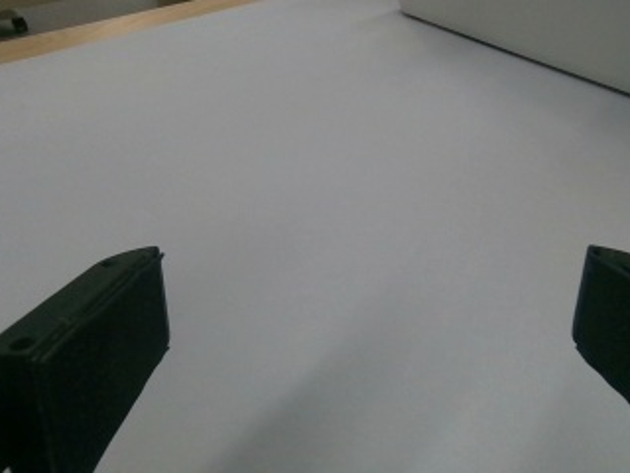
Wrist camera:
Depth of the surface at (x=506, y=93) from the viewer? [centimetres]
Answer: 32.7 cm
Give me the range from the camera to the long white tray at (x=575, y=38). [centimetres]
Answer: 33.5 cm
Judging from the image, how far is the surface at (x=536, y=454) from the long white tray at (x=575, y=38)? [centimetres]
Answer: 33.1 cm
From the camera, how far is the surface at (x=327, y=444)? [centimetres]
Answer: 14.1 cm
Please give distance of the surface at (x=315, y=351) from the surface at (x=256, y=46). [centimetres]
Answer: 28.8 cm
Let me know the depth of the surface at (x=428, y=270). [centimetres]
Answer: 19.7 cm
